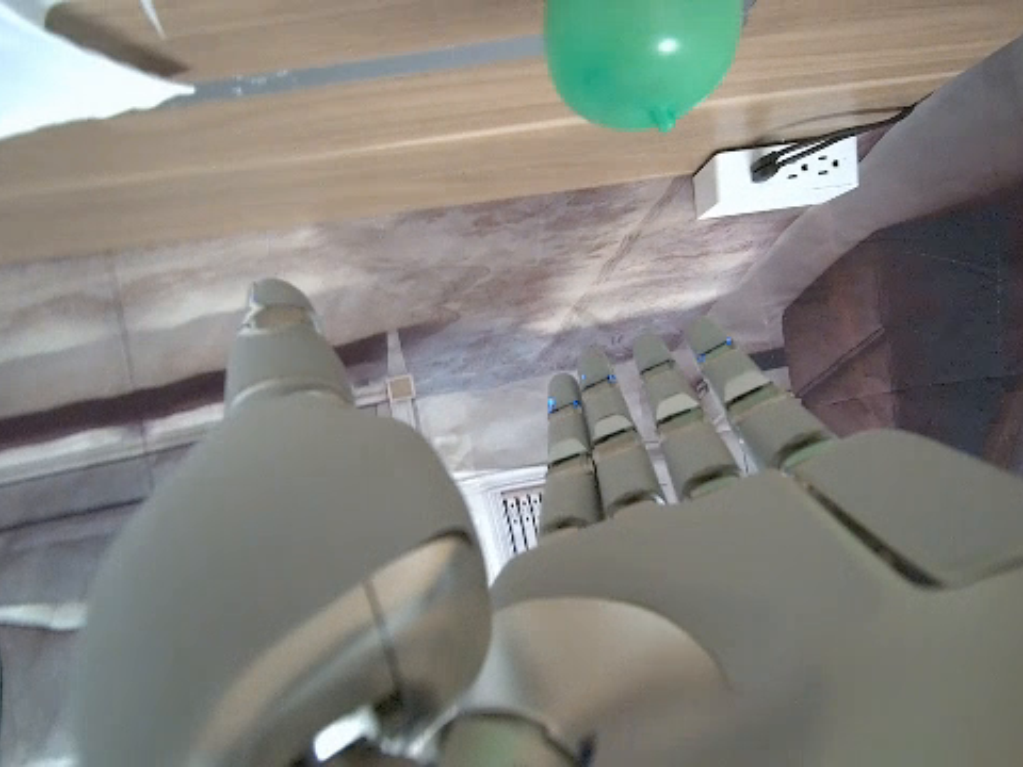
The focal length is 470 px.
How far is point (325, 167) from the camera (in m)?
0.382
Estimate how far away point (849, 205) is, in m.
0.537
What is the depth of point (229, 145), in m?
0.329
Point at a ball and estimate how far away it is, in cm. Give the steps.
Position in the image: (644, 52)
Edge pixels: (548, 66), (729, 66)
Apparent size = 729 - 548 = 181 px
True size ~ 6.4 cm
Distance from the camera = focal length * true size / apparent size = 470 * 6.4 / 181 = 16.6 cm
